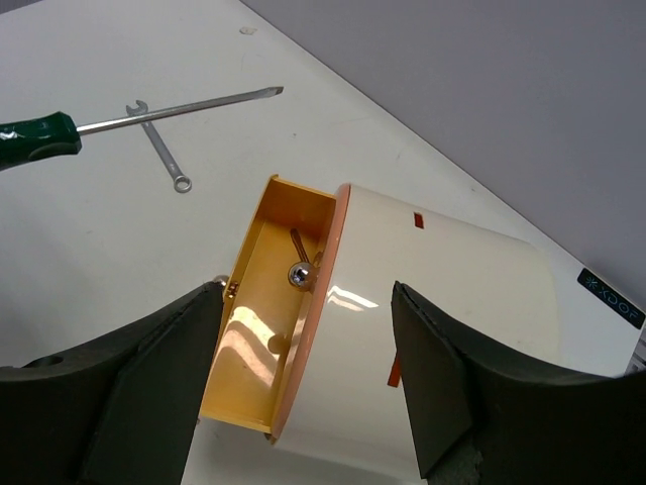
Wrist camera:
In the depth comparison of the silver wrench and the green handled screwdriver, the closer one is the green handled screwdriver.
